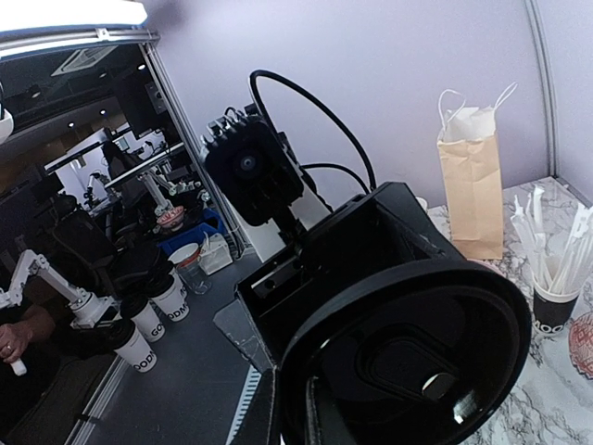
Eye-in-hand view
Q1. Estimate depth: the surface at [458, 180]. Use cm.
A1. 52.8 cm.

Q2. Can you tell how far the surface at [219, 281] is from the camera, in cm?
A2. 91.9 cm.

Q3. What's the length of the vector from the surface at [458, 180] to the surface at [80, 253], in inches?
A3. 90.9 in.

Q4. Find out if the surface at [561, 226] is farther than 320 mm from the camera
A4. Yes.

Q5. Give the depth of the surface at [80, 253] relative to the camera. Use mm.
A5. 1943 mm.

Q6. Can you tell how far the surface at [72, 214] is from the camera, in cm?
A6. 211.8 cm.

